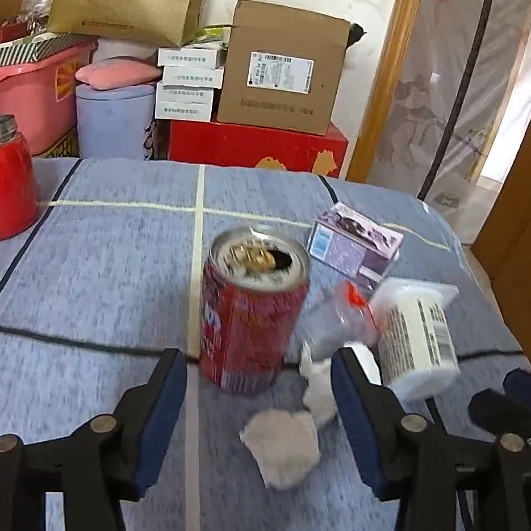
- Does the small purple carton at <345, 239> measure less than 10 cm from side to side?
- yes
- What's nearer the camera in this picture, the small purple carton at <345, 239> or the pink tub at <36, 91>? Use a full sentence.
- Of the small purple carton at <345, 239> and the pink tub at <36, 91>, the shallower in depth is the small purple carton.
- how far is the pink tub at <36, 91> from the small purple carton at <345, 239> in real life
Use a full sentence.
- The Euclidean distance from the small purple carton at <345, 239> to the pink tub at <36, 91> measures 627 mm.
